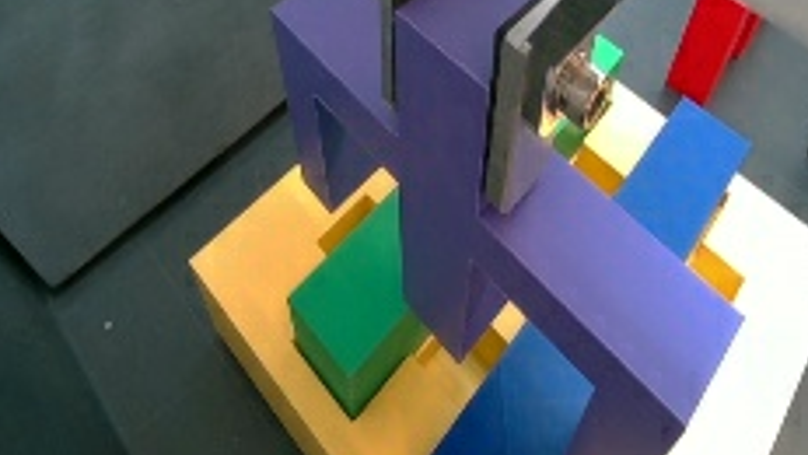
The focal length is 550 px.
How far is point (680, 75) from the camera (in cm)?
39.5
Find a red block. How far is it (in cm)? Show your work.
Position in the image: (722, 26)
Opposite edges: (682, 32), (735, 59)
Apparent size = √((735 − 682)² + (59 − 32)²) = 59 px
Actual size ≈ 3.8 cm
Depth = focal length × actual size ÷ apparent size = 550 × 3.8 ÷ 59 = 35.4 cm
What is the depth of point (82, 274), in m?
0.310
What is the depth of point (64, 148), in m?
0.297
